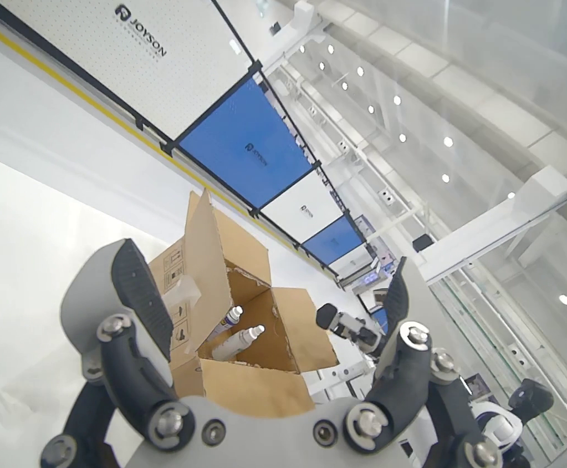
| depth reading for the point at (x=489, y=20) (m) | 6.43 |
| camera range to the point at (x=348, y=269) (m) | 6.75 |
| the point at (x=177, y=225) distance to camera (m) | 1.93 |
